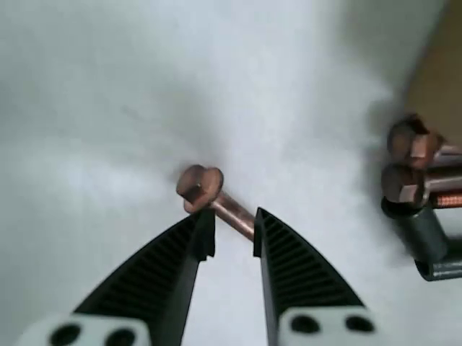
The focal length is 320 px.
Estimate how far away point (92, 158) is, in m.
0.13
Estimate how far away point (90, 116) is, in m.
0.12
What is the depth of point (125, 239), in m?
0.16
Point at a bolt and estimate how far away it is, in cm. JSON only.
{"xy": [199, 185], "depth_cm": 12.5}
